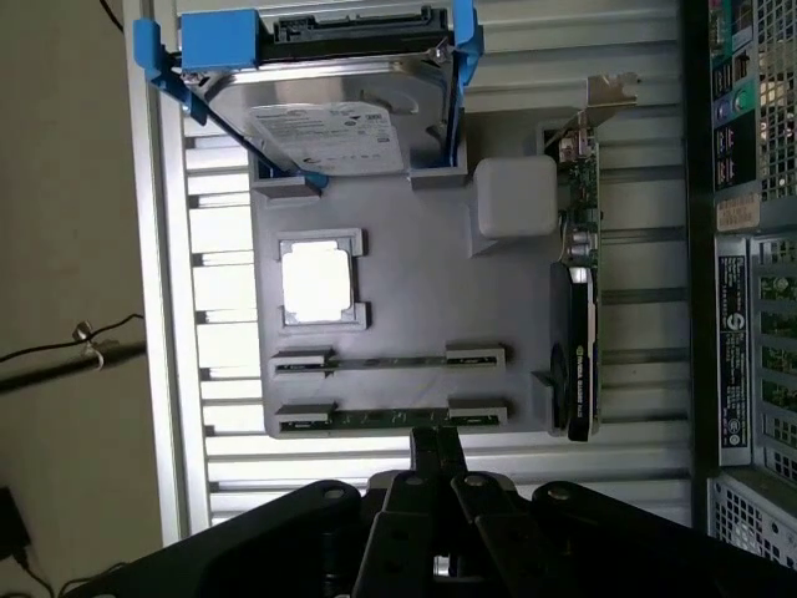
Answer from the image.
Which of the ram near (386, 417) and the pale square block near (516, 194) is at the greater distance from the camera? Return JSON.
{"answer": "ram"}
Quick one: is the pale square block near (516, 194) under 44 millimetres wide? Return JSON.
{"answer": true}
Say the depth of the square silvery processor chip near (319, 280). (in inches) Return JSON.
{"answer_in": 12.1}
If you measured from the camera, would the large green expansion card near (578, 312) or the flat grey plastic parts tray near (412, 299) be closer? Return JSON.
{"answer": "large green expansion card"}
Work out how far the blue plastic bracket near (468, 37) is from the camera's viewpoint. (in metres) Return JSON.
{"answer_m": 0.155}
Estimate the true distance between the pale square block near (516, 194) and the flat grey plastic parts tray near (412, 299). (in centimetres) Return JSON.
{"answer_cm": 14.9}
